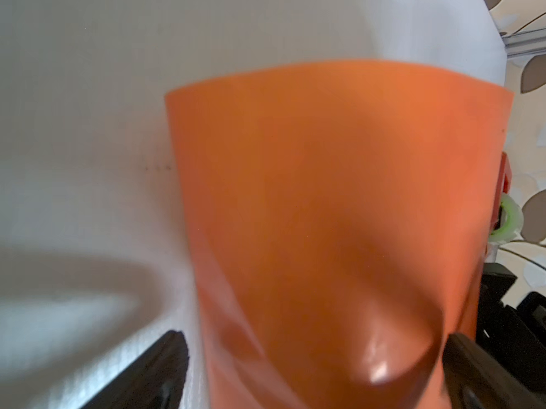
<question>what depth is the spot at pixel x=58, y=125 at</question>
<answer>Approximately 89 mm</answer>
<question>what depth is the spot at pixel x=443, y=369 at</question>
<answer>Approximately 91 mm</answer>
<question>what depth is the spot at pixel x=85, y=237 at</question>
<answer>Approximately 98 mm</answer>
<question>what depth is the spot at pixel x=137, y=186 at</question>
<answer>Approximately 104 mm</answer>
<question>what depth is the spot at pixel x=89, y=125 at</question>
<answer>Approximately 94 mm</answer>
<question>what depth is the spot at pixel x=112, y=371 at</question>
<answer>Approximately 108 mm</answer>
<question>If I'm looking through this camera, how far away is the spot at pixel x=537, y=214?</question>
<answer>Approximately 500 mm</answer>
